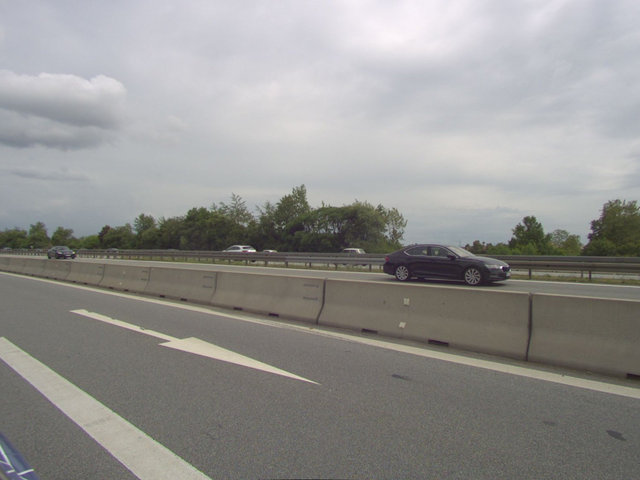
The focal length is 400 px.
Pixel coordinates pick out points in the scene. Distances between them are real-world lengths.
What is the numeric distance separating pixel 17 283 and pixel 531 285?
19.8 m

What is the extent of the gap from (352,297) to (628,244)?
59353 millimetres

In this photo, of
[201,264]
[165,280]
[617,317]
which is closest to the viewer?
[617,317]

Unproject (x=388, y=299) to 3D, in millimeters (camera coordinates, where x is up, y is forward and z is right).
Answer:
(-940, 6570, 1110)

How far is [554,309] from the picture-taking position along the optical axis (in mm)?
5030

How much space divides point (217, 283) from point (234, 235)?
67694 mm

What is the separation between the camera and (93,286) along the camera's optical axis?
14343 mm

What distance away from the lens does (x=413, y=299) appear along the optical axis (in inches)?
247

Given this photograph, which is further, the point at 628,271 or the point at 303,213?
the point at 303,213

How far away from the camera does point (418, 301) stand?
619 cm

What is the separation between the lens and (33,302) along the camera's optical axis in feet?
34.1

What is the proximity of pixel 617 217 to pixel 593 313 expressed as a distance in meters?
65.5

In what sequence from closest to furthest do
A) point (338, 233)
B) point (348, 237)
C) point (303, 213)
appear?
point (348, 237) < point (338, 233) < point (303, 213)

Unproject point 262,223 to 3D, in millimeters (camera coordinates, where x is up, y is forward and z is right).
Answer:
(3221, 77066, -11263)

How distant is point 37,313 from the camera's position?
28.8 feet

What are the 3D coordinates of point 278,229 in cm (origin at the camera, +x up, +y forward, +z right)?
(183, 6779, -714)

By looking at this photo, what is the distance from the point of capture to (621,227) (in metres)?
56.4

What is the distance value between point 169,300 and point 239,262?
22.5 metres

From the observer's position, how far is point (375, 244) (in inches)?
2118

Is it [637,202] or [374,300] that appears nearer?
[374,300]

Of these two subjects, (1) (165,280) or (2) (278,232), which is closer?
(1) (165,280)

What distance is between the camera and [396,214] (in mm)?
60376

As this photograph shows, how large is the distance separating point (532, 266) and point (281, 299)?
12.2m
